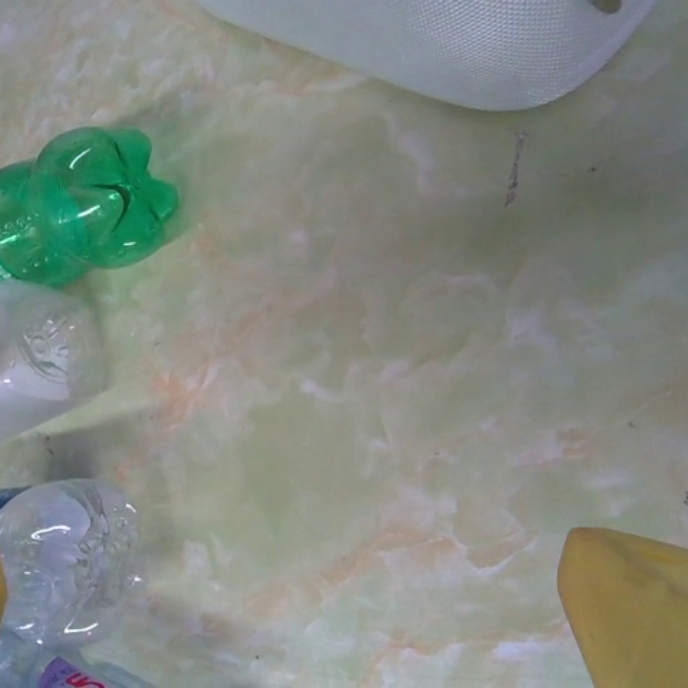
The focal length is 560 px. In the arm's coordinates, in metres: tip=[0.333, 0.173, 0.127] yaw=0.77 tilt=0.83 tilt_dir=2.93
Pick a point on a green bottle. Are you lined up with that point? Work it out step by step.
Green bottle: pixel (43, 218)
Going straight down, the gripper lands at: (451, 514)
Error right in the picture ≈ -0.143 m
Error up in the picture ≈ 0.122 m
Picture right, in the arm's axes = (cos(yaw), sin(yaw)) = (cos(0.77), sin(0.77)) = (0.718, 0.696)
Picture up, in the arm's axes = (-sin(yaw), cos(yaw)) = (-0.696, 0.718)
Move = error right · picture right + error up · picture up = -0.143 · (0.718, 0.696) + 0.122 · (-0.696, 0.718) = (-0.188, -0.012) m
Goal = tip + move = (0.333, 0.173) + (-0.188, -0.012) = (0.145, 0.161) m
Length of the move = √((-0.188)² + (-0.012)²) = 0.188 m
Lined up (within 0.02 m)? 0.188 ≥ 0.02, so no
